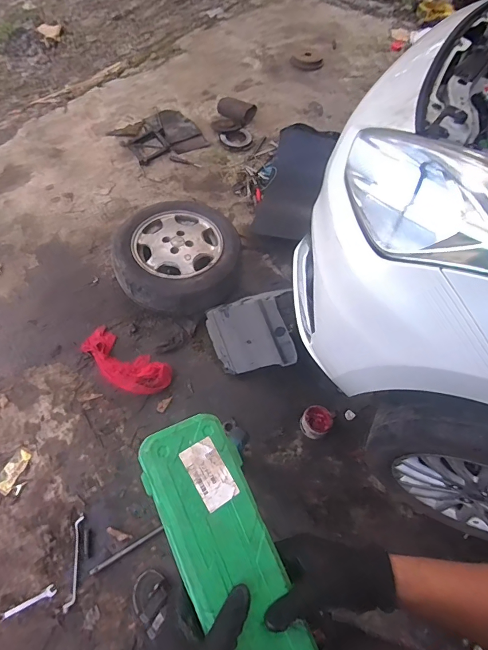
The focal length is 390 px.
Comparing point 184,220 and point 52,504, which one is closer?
point 52,504

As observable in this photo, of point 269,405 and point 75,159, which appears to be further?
point 75,159

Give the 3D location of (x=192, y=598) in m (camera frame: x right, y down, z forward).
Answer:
(-0.053, 0.280, 0.395)

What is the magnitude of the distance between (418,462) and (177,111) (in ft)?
7.621

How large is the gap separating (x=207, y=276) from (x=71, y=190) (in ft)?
3.212

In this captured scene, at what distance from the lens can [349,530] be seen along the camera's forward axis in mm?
1244

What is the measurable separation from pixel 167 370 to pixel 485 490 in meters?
1.061

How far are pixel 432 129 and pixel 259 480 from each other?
1095 mm

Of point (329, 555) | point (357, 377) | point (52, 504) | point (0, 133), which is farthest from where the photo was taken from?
point (0, 133)

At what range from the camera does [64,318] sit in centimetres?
160.3

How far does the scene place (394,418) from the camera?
3.199 feet

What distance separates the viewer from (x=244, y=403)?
1.489 m

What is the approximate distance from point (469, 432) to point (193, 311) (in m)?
1.088

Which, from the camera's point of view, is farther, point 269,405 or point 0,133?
point 0,133

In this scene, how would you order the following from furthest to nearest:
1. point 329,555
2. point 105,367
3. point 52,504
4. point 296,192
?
point 296,192, point 105,367, point 52,504, point 329,555

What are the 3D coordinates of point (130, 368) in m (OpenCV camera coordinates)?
(-0.437, 0.168, 1.485)

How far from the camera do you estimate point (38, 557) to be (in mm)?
1169

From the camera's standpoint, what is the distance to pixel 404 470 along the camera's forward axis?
104.2 centimetres

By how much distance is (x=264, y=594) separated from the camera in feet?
1.292

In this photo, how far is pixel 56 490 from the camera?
50.14 inches

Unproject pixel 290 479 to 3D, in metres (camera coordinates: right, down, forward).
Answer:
(0.161, 0.533, 1.335)

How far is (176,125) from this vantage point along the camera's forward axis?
2261 mm

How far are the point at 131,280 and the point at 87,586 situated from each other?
3.339 ft
